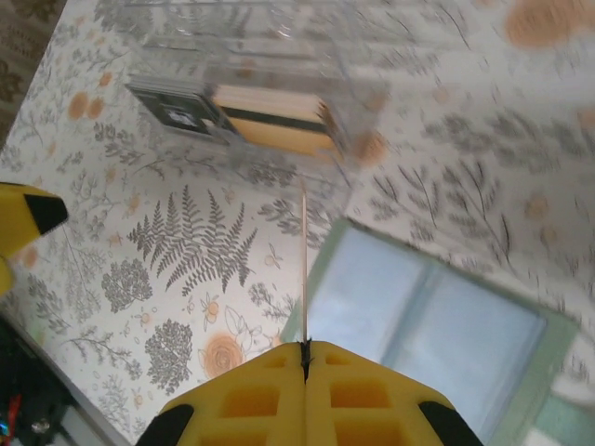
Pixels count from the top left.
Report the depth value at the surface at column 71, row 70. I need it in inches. 19.4 inches
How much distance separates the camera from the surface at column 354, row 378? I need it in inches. 2.8 inches
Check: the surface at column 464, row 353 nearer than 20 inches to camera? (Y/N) Y
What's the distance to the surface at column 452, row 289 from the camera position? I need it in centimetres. 22.6 centimetres
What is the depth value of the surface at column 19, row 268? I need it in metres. 0.454 metres
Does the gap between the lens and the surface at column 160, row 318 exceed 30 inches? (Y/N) N
